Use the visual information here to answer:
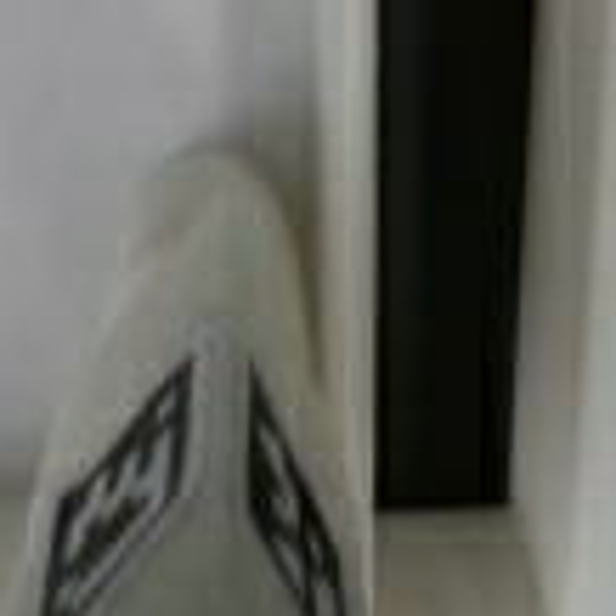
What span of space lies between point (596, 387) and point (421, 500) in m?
0.04

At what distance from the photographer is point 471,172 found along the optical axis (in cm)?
15.7

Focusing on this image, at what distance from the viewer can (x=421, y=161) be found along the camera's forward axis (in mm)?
155

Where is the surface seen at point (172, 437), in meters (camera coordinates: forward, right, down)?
(0.095, -0.015, 0.008)

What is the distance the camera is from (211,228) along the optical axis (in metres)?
0.12

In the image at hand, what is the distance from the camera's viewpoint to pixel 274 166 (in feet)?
0.49

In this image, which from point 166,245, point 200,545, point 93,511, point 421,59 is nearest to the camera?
point 200,545

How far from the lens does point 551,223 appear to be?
147 millimetres

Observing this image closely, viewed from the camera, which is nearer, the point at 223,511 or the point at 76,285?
the point at 223,511

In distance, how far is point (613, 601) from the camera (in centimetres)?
14.3

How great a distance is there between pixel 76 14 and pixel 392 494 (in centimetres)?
7.6

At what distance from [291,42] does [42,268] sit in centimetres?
4.8

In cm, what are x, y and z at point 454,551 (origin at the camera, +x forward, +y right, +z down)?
(16.5, 2.7, 2.5)

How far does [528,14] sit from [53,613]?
0.322 feet

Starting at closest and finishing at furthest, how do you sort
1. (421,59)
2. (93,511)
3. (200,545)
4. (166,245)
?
1. (200,545)
2. (93,511)
3. (166,245)
4. (421,59)

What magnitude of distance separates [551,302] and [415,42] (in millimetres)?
33

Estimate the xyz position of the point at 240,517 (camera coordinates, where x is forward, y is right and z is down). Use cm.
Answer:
(8.2, -0.6, 1.1)

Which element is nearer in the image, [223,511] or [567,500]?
[223,511]

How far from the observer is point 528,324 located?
0.16 metres

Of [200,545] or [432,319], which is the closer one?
[200,545]

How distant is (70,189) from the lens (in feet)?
0.49

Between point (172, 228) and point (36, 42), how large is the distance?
3.1cm

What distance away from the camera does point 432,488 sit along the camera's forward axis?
17.0 centimetres
